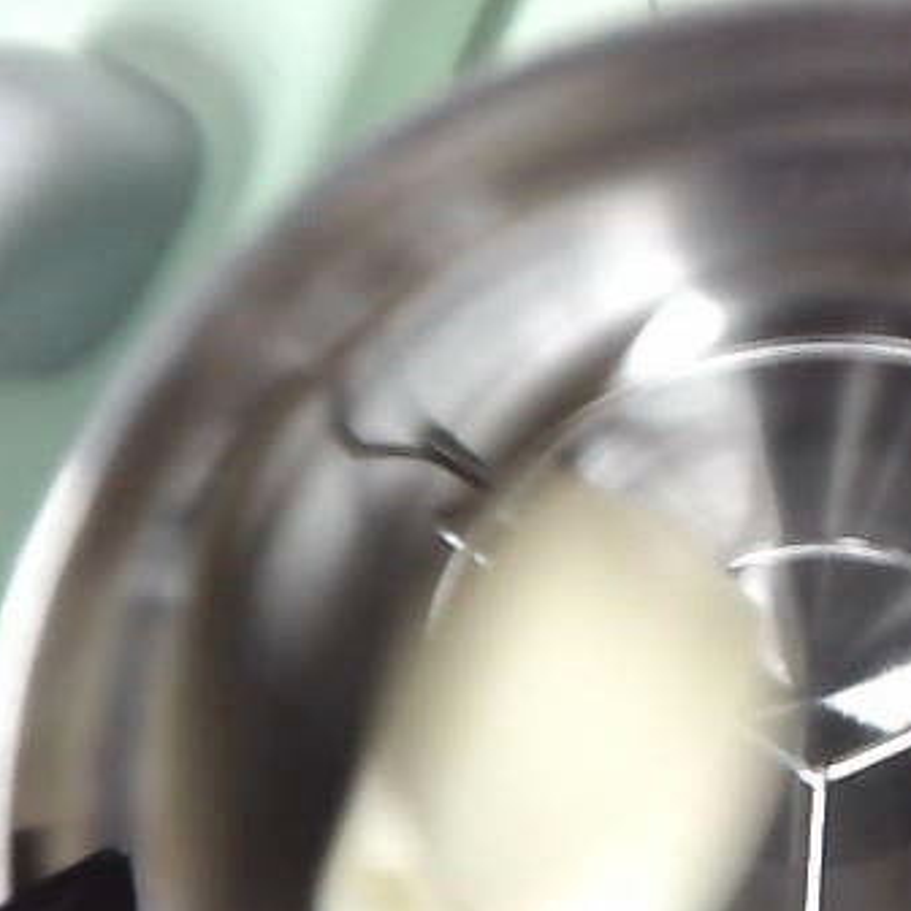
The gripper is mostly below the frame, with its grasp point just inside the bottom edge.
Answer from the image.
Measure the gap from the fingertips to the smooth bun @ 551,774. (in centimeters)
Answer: 1.2 centimeters
